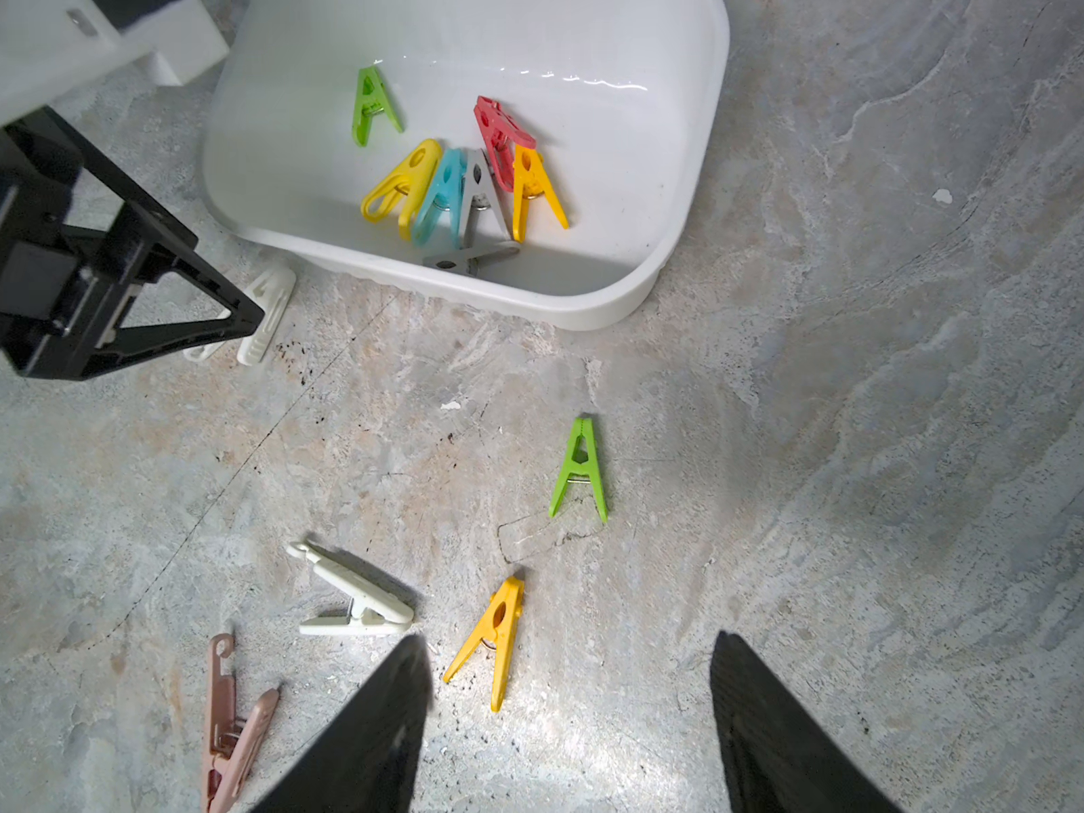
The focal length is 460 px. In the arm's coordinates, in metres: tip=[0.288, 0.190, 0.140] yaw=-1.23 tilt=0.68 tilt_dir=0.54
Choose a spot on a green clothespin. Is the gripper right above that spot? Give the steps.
Green clothespin: pixel (578, 469)
Going straight down, the gripper lands at: (604, 570)
Offset right in the picture ≈ -0.011 m
Offset up in the picture ≈ 0.045 m
Picture right, in the arm's axes = (cos(yaw), sin(yaw)) = (cos(-1.23), sin(-1.23)) = (0.334, -0.942)
Picture up, in the arm's axes = (-sin(yaw), cos(yaw)) = (0.942, 0.334)
Move = offset right · picture right + offset up · picture up = -0.011 · (0.334, -0.942) + 0.045 · (0.942, 0.334) = (0.039, 0.025) m
New position = tip + move = (0.288, 0.190) + (0.039, 0.025) = (0.327, 0.215) m
Length of the move = √(0.039² + 0.025²) = 0.046 m
Lined up (within 0.02 m)? 0.046 ≥ 0.02, so no
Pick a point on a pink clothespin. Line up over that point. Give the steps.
Pink clothespin: pixel (502, 133)
Going straight down, the gripper lands at: (604, 570)
Offset right in the picture ≈ -0.056 m
Offset up in the picture ≈ 0.225 m
Picture right, in the arm's axes = (cos(yaw), sin(yaw)) = (cos(-1.23), sin(-1.23)) = (0.334, -0.942)
Picture up, in the arm's axes = (-sin(yaw), cos(yaw)) = (0.942, 0.334)
Move = offset right · picture right + offset up · picture up = -0.056 · (0.334, -0.942) + 0.225 · (0.942, 0.334) = (0.193, 0.128) m
New position = tip + move = (0.288, 0.190) + (0.193, 0.128) = (0.481, 0.318) m
Length of the move = √(0.193² + 0.128²) = 0.232 m
Already lined up (within 0.02 m)? 0.232 ≥ 0.02, so no
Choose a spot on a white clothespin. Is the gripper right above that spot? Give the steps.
White clothespin: pixel (380, 614)
Going straight down, the gripper lands at: (604, 570)
Offset right in the picture ≈ -0.114 m
Offset up in the picture ≈ -0.023 m
Picture right, in the arm's axes = (cos(yaw), sin(yaw)) = (cos(-1.23), sin(-1.23)) = (0.334, -0.942)
Picture up, in the arm's axes = (-sin(yaw), cos(yaw)) = (0.942, 0.334)
Move = offset right · picture right + offset up · picture up = -0.114 · (0.334, -0.942) + (-0.023) · (0.942, 0.334) = (-0.060, 0.100) m
New position = tip + move = (0.288, 0.190) + (-0.060, 0.100) = (0.228, 0.290) m
Length of the move = √((-0.060)² + 0.100²) = 0.117 m
Lined up (within 0.02 m)? 0.117 ≥ 0.02, so no
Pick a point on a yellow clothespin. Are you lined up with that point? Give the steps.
Yellow clothespin: pixel (497, 624)
Going straight down, the gripper lands at: (604, 570)
Offset right in the picture ≈ -0.052 m
Offset up in the picture ≈ -0.024 m
Picture right, in the arm's axes = (cos(yaw), sin(yaw)) = (cos(-1.23), sin(-1.23)) = (0.334, -0.942)
Picture up, in the arm's axes = (-sin(yaw), cos(yaw)) = (0.942, 0.334)
Move = offset right · picture right + offset up · picture up = -0.052 · (0.334, -0.942) + (-0.024) · (0.942, 0.334) = (-0.040, 0.041) m
New position = tip + move = (0.288, 0.190) + (-0.040, 0.041) = (0.248, 0.231) m
Length of the move = √((-0.040)² + 0.041²) = 0.057 m
Lined up (within 0.02 m)? 0.057 ≥ 0.02, so no
